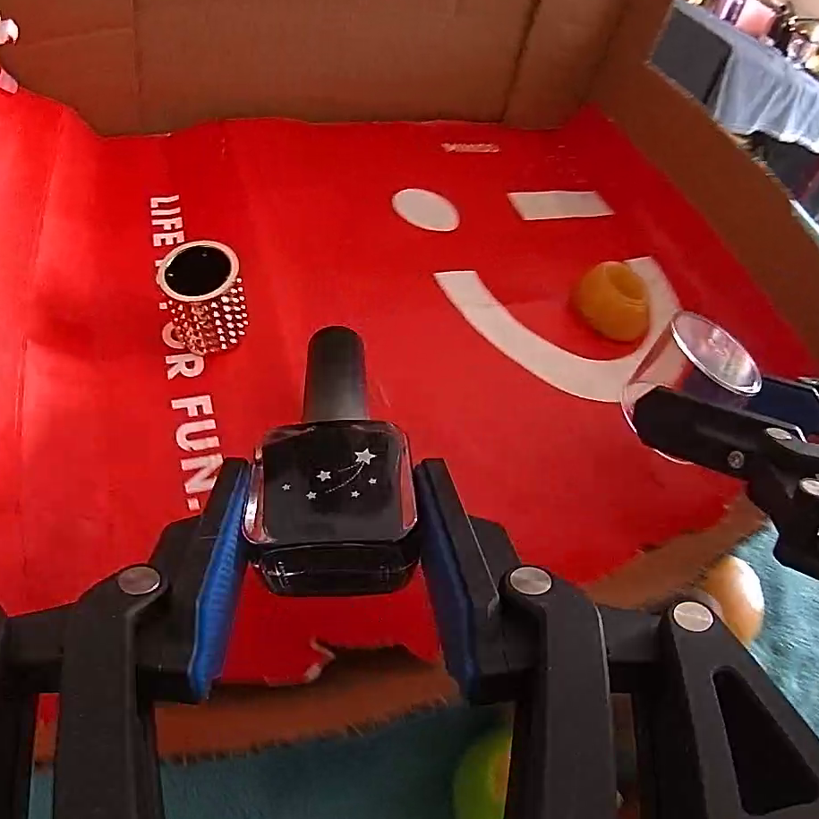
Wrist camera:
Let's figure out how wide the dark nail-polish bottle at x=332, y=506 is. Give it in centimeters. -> ~3.4 cm
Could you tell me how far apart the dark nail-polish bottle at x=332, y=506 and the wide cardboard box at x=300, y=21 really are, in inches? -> ~9.0 in
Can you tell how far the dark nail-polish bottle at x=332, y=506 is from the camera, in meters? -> ~0.103 m
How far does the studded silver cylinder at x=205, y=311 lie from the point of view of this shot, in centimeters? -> ~16.5 cm
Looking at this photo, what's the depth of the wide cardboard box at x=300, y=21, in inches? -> ~9.4 in
